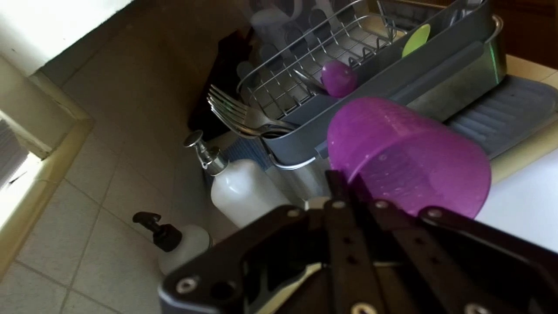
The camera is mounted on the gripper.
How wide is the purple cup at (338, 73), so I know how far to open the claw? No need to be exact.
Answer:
~3 cm
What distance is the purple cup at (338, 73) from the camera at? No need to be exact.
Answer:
~32 cm
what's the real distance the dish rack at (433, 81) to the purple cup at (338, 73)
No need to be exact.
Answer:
~12 cm
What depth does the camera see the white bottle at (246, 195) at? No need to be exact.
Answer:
~39 cm
